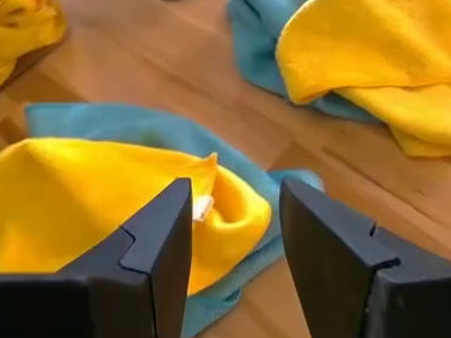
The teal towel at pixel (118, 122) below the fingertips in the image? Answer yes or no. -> No.
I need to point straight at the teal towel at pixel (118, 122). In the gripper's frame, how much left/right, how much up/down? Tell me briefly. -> The gripper should go 0.085 m left and 0.058 m down.
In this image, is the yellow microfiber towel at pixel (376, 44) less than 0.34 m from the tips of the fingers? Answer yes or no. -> yes
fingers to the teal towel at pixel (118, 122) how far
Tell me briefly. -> Looks like 0.242 m.
